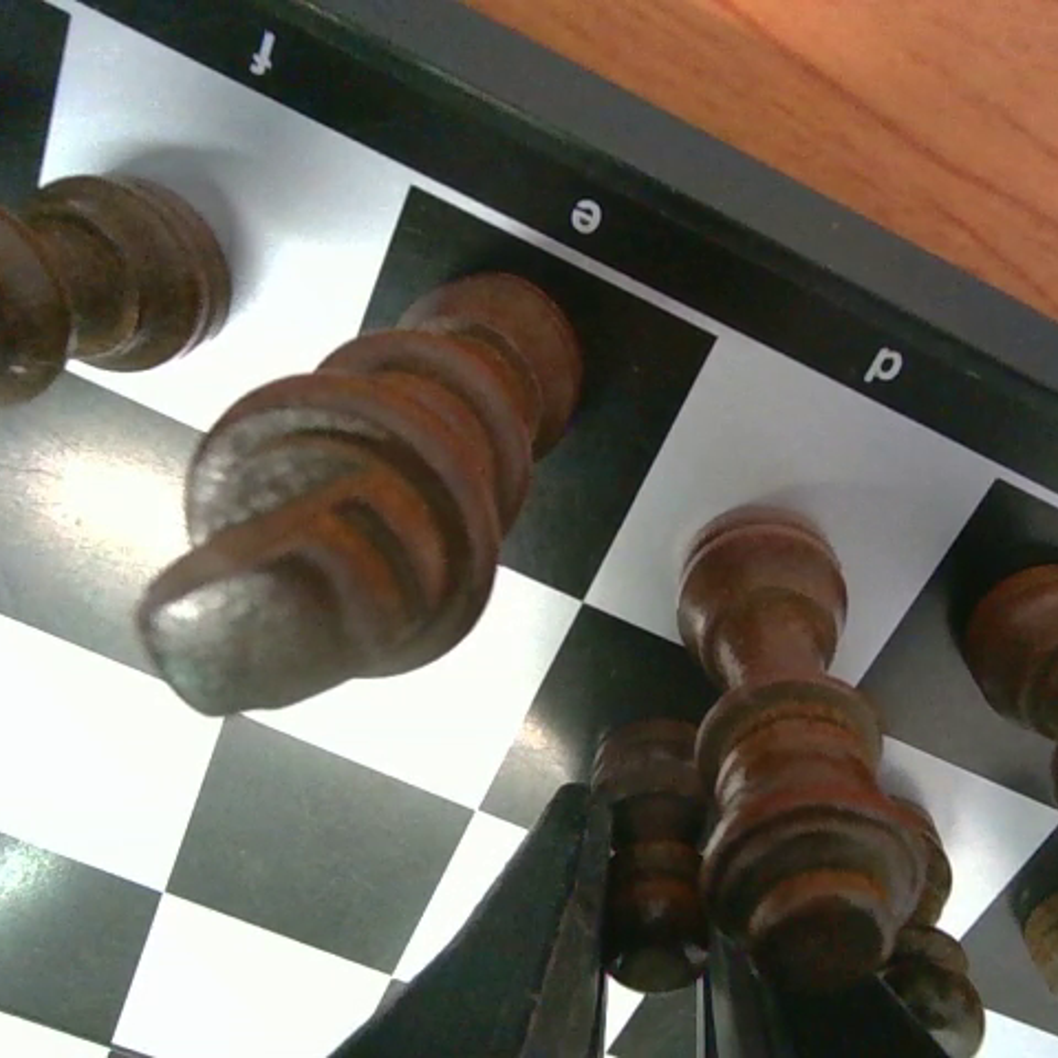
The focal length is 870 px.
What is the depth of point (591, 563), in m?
0.092
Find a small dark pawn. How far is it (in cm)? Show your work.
Pixel: (644, 772)
Opposite edges: (645, 722), (662, 990)
Size in pixels = sqrt((662 - 645)**2 + (990 - 722)**2) = 269 px
Actual size ~ 2.8 cm
Depth = focal length * actual size / size in pixels = 870 * 2.8 / 269 = 9.1 cm
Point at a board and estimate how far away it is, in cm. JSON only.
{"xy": [179, 882], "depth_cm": 11.0}
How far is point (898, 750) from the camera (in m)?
0.099
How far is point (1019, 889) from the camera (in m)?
0.107
